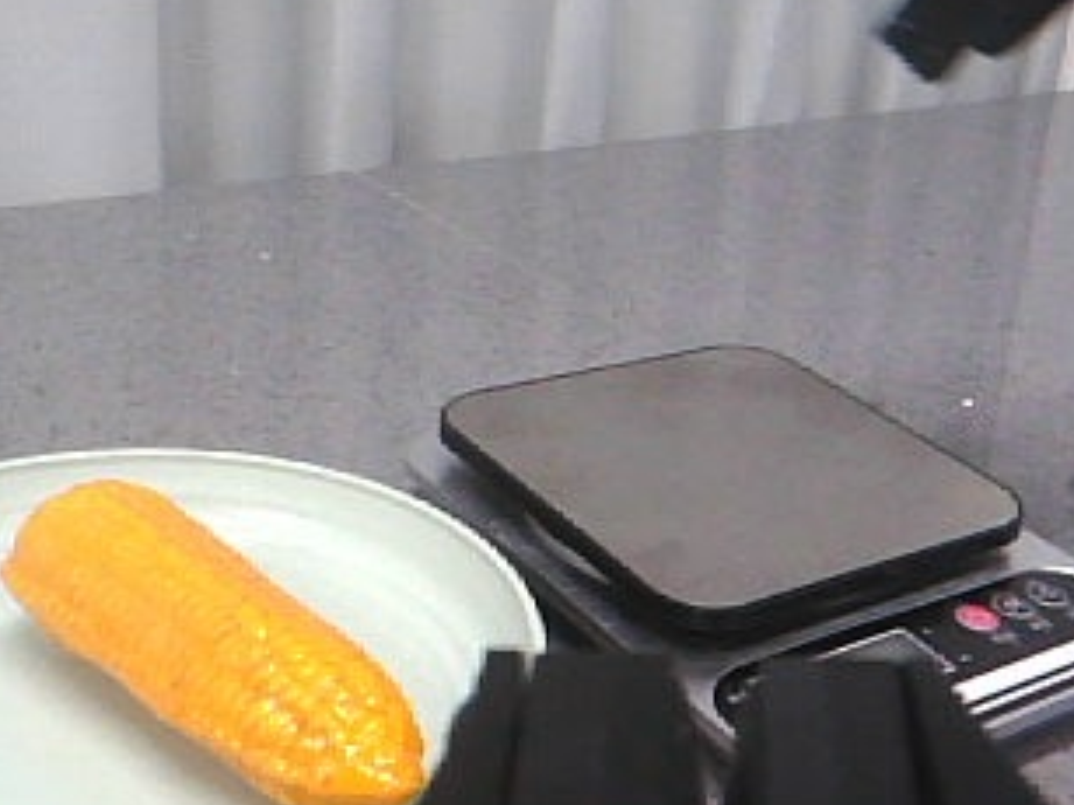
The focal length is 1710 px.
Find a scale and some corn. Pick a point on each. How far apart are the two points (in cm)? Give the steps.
Scale: at (704, 509), depth: about 47.8 cm
Corn: at (131, 582), depth: about 40.2 cm
Difference across the image: about 13.4 cm
Depth difference = 47.8 - 40.2 = 7.6 cm
Straight-line distance = sqrt(difference across the image^2 + depth difference^2) = sqrt(13.4^2 + 7.6^2) = 15.4 cm
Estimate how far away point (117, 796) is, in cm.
38.6
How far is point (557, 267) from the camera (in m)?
0.744
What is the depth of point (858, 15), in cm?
99.1
